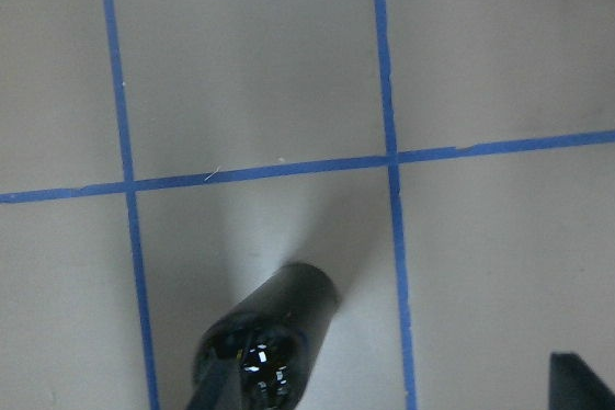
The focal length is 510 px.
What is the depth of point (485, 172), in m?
0.43
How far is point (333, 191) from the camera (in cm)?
44.7
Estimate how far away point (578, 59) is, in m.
0.42
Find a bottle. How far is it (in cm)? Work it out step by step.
Position in the image: (274, 332)
Edges: (236, 306), (308, 377)
Size in pixels = sqrt((308 - 236)**2 + (377 - 306)**2) = 101 px
Physical size ~ 6.7 cm
Distance = focal length * physical size / size in pixels = 510 * 6.7 / 101 = 33.8 cm
